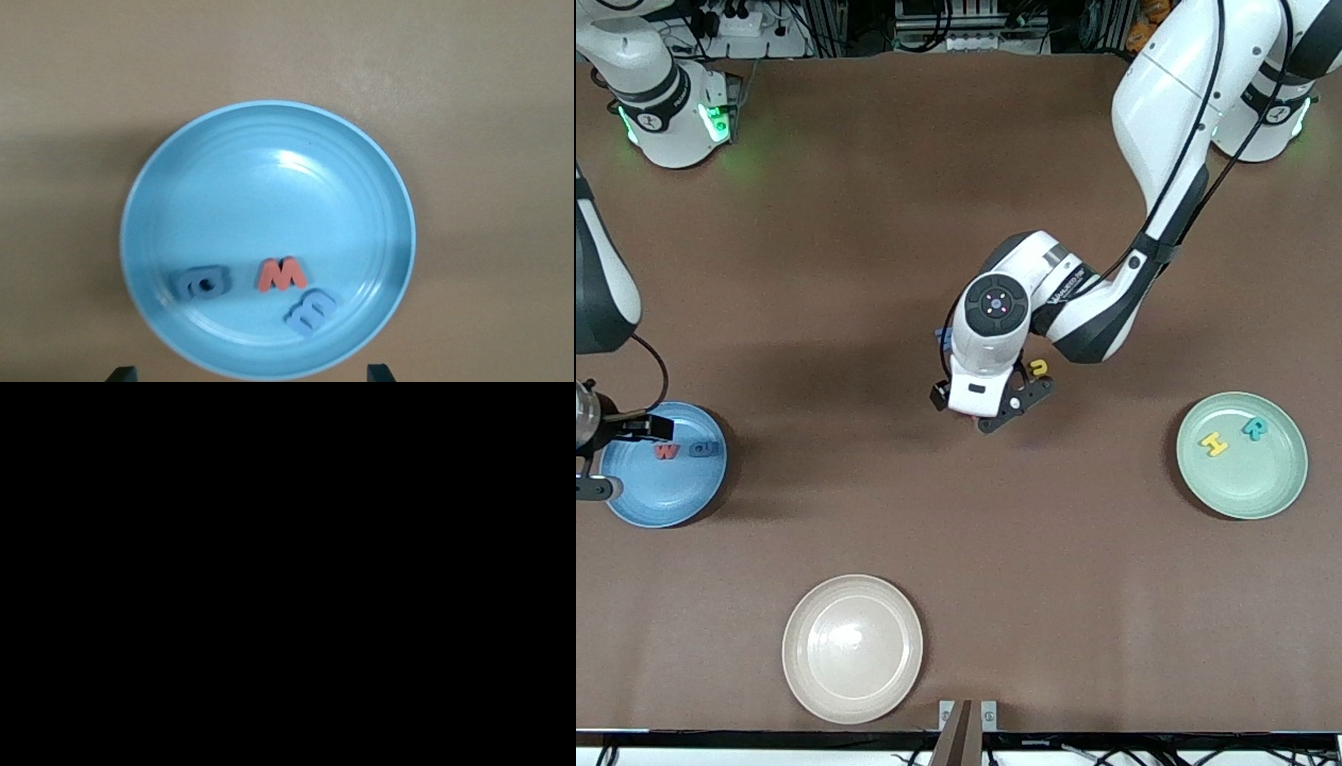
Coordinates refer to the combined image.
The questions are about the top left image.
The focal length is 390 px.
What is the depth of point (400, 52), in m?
0.257
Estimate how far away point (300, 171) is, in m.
0.268
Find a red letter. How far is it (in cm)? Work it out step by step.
Location: (281, 275)
Edges: (259, 276), (303, 272)
Span in the image = √((303 − 259)² + (276 − 272)²) = 44 px
Actual span ≈ 3.2 cm
Distance from the camera = focal length × actual span ÷ span in the image = 390 × 3.2 ÷ 44 = 28.4 cm
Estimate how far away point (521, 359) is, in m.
0.324
